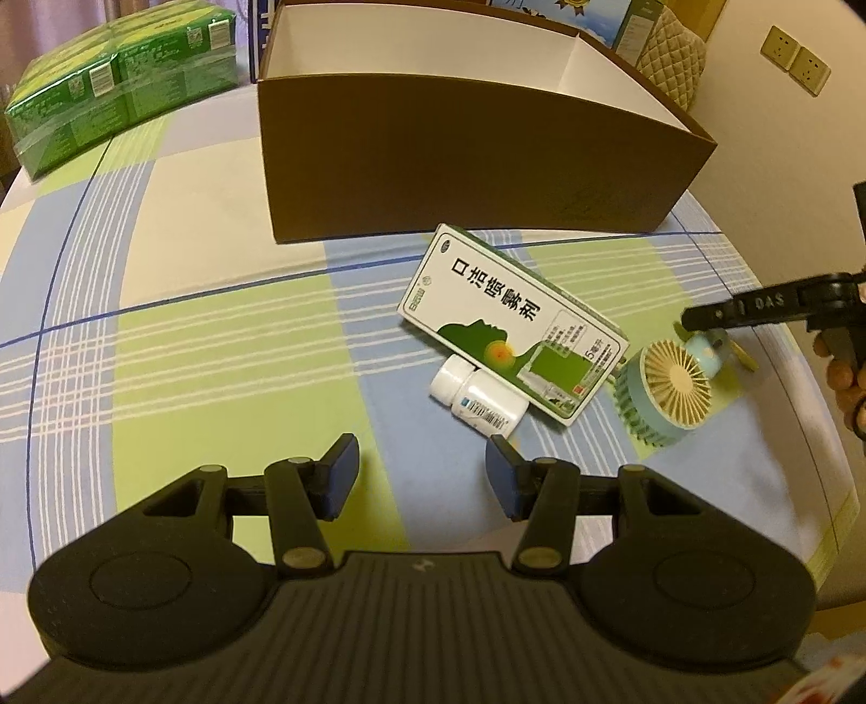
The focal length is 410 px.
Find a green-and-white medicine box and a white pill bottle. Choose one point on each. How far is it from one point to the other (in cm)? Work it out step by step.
Green-and-white medicine box: pixel (470, 297), depth ≈ 20.6 cm
White pill bottle: pixel (479, 399), depth ≈ 19.5 cm
Offset across the image ≈ 5.1 cm
Depth offset = 20.6 − 19.5 = 1.1 cm
Distance = √(offset across the image² + depth offset²) = √(5.1² + 1.1²) = 5.2 cm
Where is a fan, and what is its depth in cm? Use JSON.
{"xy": [663, 387], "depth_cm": 20.7}
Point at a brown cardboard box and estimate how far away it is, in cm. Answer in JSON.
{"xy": [419, 116], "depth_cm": 19.3}
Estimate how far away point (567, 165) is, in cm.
24.5
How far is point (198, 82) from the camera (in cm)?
31.6
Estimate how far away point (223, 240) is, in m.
0.249
